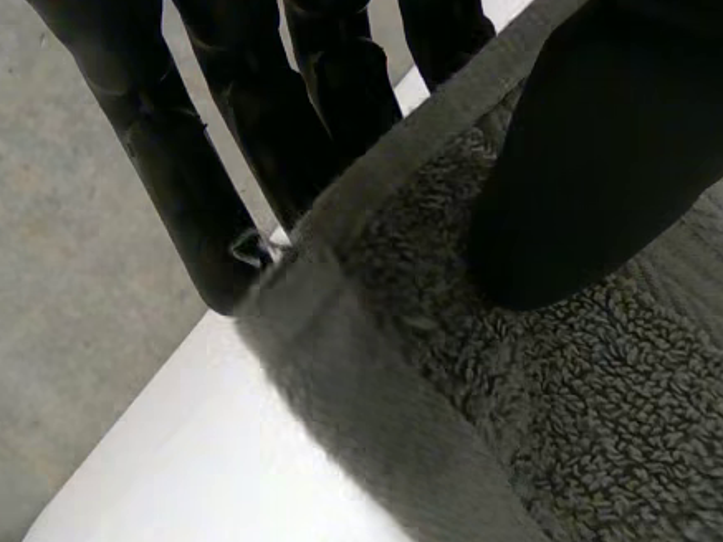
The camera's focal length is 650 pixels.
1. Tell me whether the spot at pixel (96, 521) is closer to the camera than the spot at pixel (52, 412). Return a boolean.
true
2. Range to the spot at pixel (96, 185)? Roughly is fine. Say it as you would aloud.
sixty-one centimetres
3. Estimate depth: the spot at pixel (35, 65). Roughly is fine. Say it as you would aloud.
fifty-eight centimetres
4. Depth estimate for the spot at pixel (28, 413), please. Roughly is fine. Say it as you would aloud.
sixty-one centimetres
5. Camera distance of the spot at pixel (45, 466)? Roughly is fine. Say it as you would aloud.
sixty-two centimetres
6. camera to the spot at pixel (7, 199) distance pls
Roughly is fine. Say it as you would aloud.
fifty-eight centimetres
